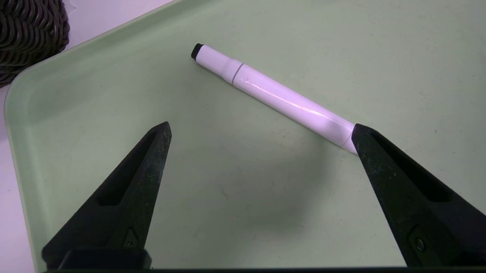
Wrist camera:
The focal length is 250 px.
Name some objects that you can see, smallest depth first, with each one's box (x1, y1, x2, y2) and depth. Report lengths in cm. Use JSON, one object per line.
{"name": "white marker pen", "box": [191, 44, 357, 154], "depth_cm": 15.0}
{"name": "green plastic tray", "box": [5, 0, 486, 270], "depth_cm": 17.0}
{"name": "brown wicker basket", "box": [0, 0, 69, 87], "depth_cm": 17.4}

